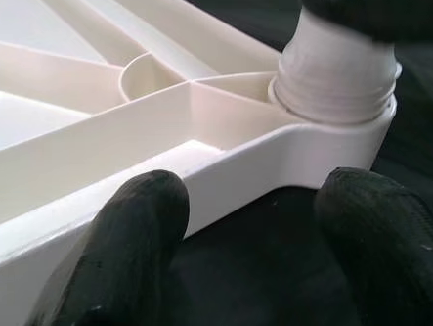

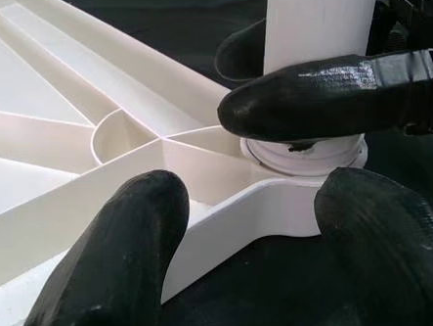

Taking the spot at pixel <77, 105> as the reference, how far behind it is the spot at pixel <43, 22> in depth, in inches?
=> 4.7 inches farther.
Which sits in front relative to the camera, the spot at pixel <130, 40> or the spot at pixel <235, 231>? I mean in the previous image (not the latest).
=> Pretty sure it's the spot at pixel <235, 231>.
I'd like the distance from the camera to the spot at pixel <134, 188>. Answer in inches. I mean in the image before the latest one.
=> Depth: 3.4 inches.
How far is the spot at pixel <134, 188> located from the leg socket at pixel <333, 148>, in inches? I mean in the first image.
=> Looks like 3.1 inches.
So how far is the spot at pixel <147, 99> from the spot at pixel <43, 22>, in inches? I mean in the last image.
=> Straight line: 6.8 inches.
